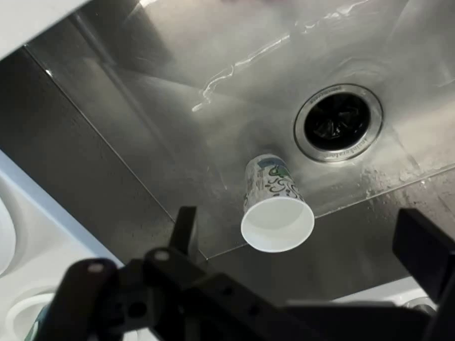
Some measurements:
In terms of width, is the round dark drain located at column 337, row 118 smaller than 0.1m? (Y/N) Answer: Y
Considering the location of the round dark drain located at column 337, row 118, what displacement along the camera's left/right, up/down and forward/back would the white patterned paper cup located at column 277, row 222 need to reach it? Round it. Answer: right: 0.08m, up: 0.13m and forward: 0.03m
